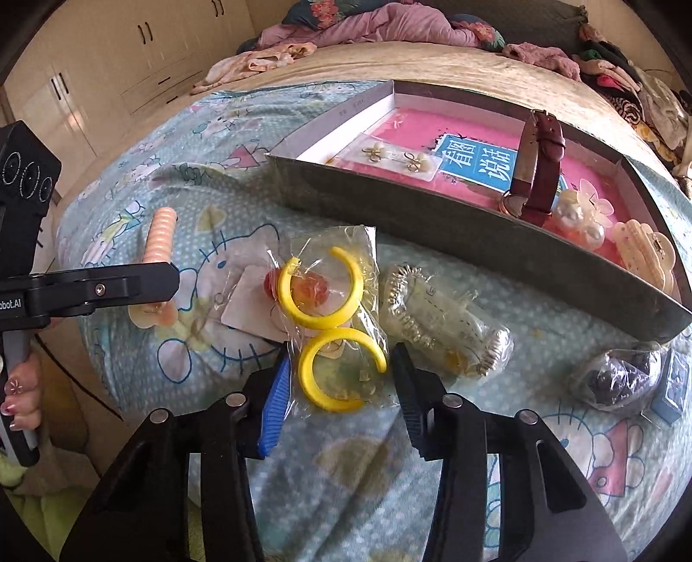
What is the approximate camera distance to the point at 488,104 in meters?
0.21

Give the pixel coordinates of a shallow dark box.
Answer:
(476,242)

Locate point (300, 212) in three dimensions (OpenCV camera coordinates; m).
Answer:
(-0.027, -0.046, 0.165)

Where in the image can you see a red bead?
(272, 284)

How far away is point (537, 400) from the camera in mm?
94

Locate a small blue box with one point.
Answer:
(675, 389)

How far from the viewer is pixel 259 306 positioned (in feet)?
0.45

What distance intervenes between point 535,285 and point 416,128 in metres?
0.20

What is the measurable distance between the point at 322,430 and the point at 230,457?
2.31 inches

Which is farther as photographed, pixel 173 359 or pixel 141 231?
pixel 141 231

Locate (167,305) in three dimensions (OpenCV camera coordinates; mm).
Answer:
(-92, 11, 117)

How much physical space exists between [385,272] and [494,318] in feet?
0.20

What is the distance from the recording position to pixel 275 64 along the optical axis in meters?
0.69

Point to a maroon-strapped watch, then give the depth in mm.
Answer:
(541,173), 99 mm

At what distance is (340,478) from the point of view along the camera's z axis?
92mm

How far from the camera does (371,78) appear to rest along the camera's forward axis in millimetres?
375

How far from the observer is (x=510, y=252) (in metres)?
0.11

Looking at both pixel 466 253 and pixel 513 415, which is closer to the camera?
pixel 513 415

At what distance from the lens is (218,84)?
0.71 metres

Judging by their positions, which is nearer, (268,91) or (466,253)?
(466,253)

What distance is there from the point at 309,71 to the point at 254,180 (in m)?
0.52
